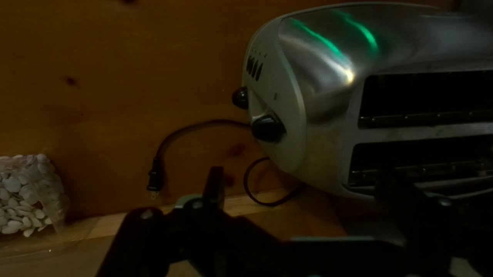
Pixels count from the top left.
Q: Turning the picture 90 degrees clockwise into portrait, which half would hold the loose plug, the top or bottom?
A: top
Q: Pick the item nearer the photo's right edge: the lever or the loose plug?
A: the lever
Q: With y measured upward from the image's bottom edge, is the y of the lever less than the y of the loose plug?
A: no
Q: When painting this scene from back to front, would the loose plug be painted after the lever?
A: no
